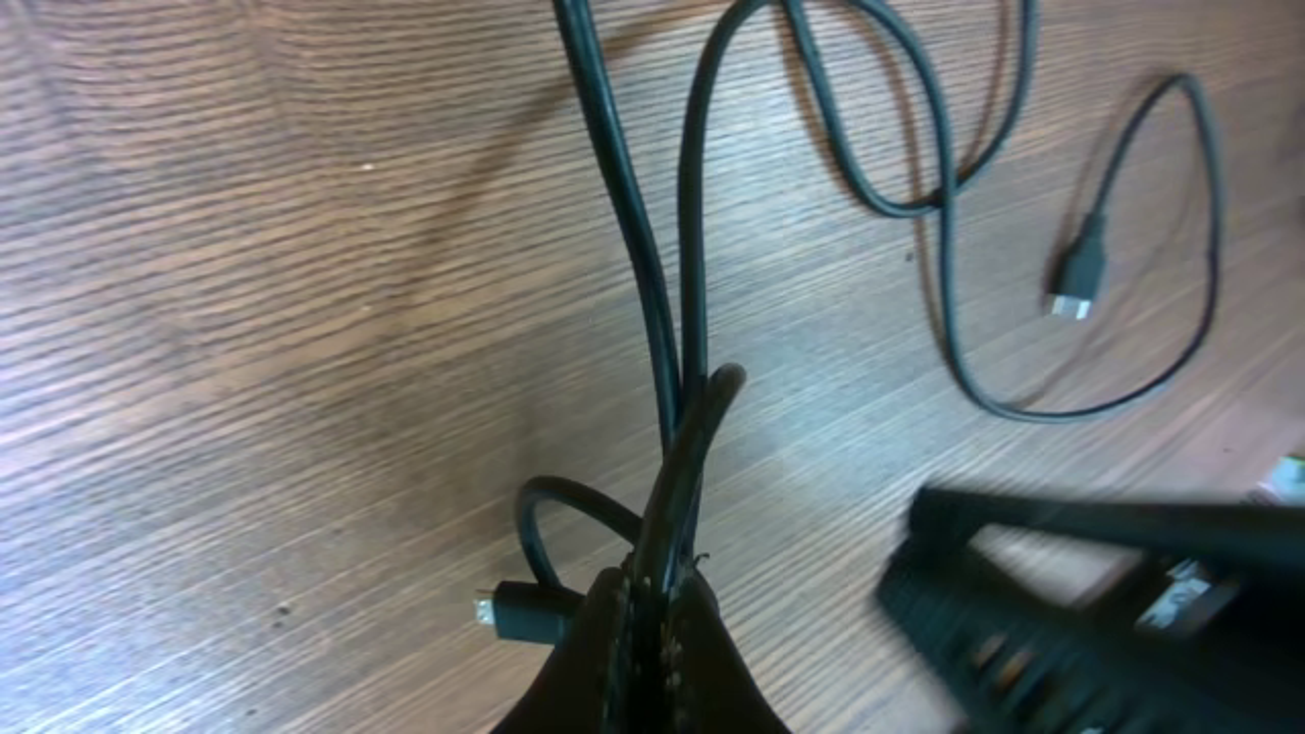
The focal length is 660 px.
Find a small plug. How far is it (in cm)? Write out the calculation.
Location: (1075, 288)
Opposite edges: (1069, 316), (1094, 215)
Span in the image = √((1094 − 1069)² + (316 − 215)²) = 104 px
Actual span ≈ 5.0 cm
Distance from the camera = focal length × actual span ÷ span in the image = 660 × 5.0 ÷ 104 = 31.7 cm
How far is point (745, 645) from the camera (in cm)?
27.0
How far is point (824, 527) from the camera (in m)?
0.279
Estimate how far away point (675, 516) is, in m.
0.090
